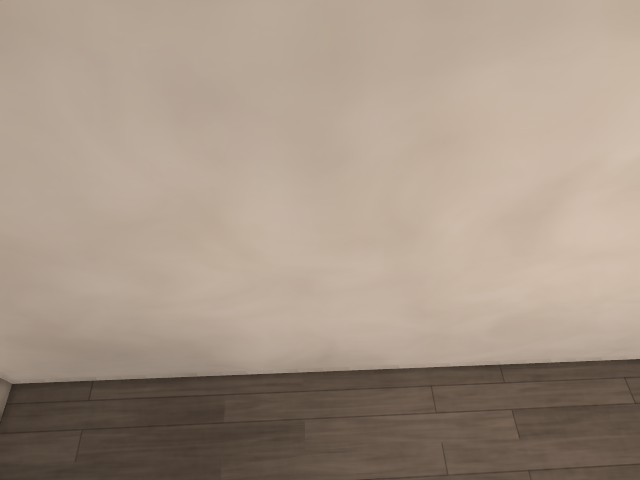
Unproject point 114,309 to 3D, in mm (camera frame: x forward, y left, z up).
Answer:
(1477, 683, -231)

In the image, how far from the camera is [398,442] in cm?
204.0

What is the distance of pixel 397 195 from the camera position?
1.043 meters

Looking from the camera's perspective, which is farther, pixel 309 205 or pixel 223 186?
pixel 309 205

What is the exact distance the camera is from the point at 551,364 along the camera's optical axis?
2.279 metres

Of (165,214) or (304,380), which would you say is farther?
(304,380)

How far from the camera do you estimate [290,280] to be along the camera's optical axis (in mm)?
1372

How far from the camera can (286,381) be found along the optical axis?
2164 mm

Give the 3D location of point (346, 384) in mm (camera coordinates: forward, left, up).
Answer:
(2171, -129, -705)

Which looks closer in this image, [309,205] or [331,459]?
[309,205]

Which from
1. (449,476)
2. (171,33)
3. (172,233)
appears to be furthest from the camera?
(449,476)

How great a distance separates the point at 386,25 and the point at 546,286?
1168 mm

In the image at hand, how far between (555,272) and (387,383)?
1.056 meters

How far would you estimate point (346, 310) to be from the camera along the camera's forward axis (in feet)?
5.209

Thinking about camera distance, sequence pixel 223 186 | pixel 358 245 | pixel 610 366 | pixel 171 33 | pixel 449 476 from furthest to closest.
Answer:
1. pixel 610 366
2. pixel 449 476
3. pixel 358 245
4. pixel 223 186
5. pixel 171 33

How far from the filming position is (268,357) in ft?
6.481

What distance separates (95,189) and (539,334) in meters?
1.794

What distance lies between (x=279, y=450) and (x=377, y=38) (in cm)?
183.0

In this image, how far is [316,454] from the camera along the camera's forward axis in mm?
1996

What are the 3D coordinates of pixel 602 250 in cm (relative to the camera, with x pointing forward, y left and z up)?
(132.0, -83.8, -3.1)

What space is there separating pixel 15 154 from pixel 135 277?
51.9cm

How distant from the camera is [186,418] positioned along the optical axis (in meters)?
2.050

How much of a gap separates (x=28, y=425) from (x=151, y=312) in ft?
3.485
